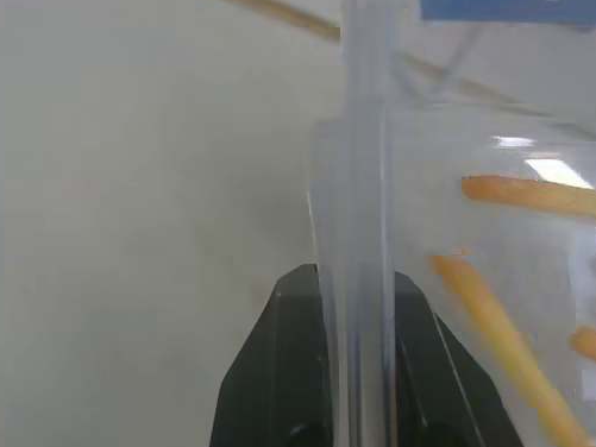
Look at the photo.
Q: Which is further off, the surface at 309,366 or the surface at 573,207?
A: The surface at 573,207.
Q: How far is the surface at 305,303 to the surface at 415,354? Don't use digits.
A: Two centimetres.
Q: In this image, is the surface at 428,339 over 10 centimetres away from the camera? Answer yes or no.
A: No.
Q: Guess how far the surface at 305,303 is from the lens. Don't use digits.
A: Eight centimetres.
